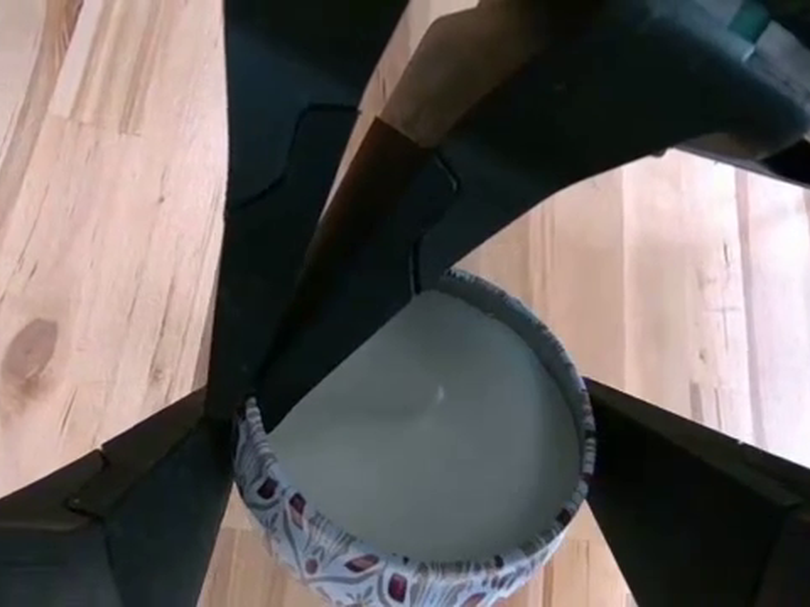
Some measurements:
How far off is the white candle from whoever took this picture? 3.6 in.
